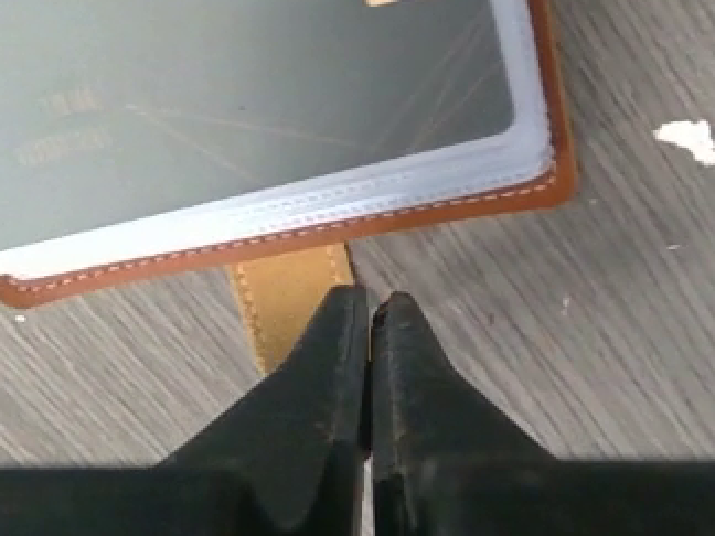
Q1. I want to know how far the spot at column 449, row 1 is from the spot at column 349, row 274. Measure in centimeters.
A1. 5.3 cm

Q2. How far is the spot at column 594, row 118 to the spot at column 601, row 362? Measure in centimeters.
A2. 4.7 cm

Q3. What depth does the camera see the spot at column 471, row 400 at? Measure in centimeters.
A3. 9.8 cm

